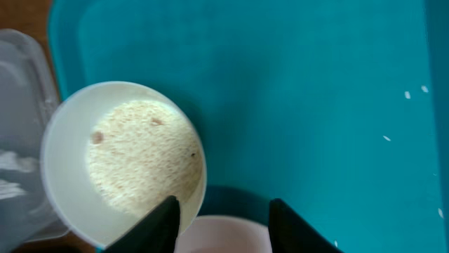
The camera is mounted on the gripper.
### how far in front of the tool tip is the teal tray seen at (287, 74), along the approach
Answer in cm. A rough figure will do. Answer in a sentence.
Depth-wise, along the approach, the teal tray seen at (287, 74) lies in front of the fingers by 11 cm.

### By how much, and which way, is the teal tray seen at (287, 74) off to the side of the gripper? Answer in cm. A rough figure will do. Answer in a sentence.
Measured sideways from the fingers, the position of the teal tray seen at (287, 74) is 5 cm right.

